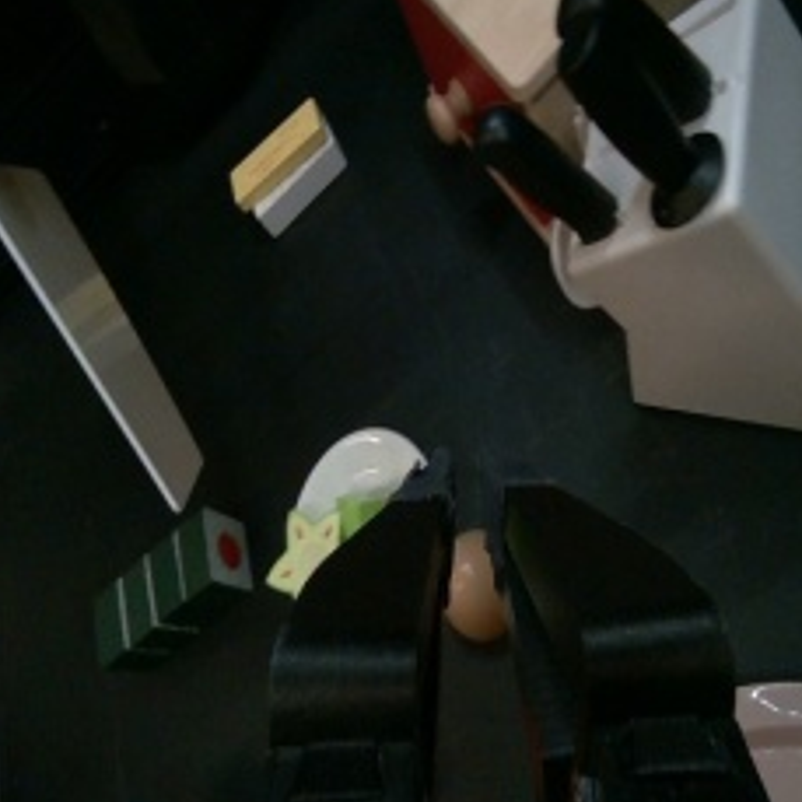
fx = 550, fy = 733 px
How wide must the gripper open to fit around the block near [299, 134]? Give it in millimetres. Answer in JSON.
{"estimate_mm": 30}
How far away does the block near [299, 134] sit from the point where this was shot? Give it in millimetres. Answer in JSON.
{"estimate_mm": 393}
